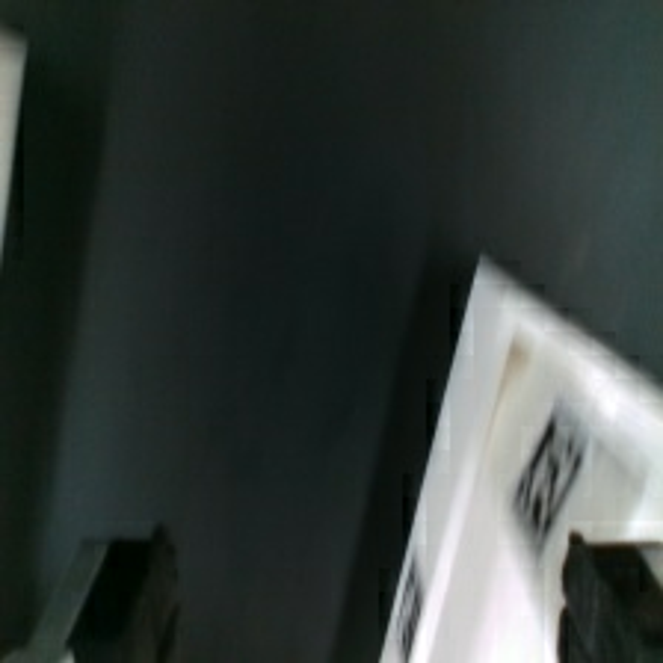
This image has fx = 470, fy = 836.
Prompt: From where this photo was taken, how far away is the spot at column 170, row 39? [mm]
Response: 183 millimeters or so.

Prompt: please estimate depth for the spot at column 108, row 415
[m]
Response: Around 0.200 meters.

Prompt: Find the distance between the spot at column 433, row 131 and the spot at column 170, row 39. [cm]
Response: Around 10.6 centimeters.

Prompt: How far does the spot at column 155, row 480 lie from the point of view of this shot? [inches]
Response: About 8.0 inches from the camera.

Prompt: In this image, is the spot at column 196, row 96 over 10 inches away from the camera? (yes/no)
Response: No

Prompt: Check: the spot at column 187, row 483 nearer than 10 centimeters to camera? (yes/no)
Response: No

